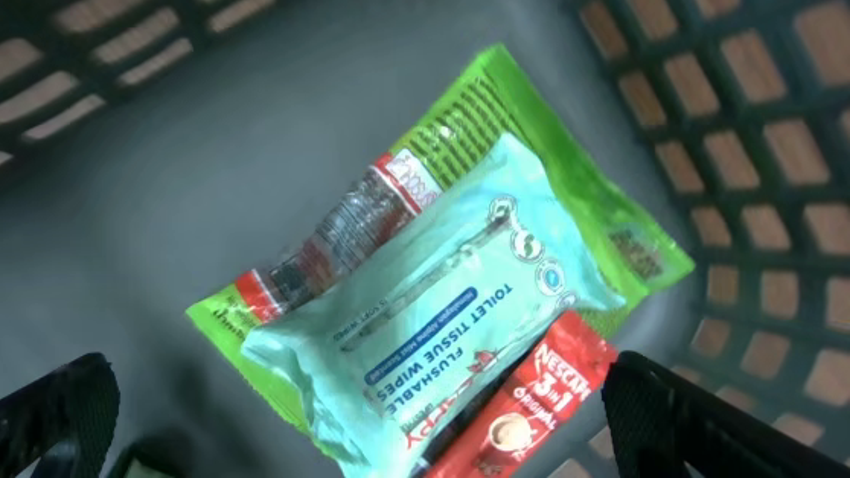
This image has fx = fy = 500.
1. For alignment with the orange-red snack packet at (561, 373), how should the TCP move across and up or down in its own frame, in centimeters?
Shift 8 cm right and 8 cm down.
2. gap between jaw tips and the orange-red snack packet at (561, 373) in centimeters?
It's 14 cm.
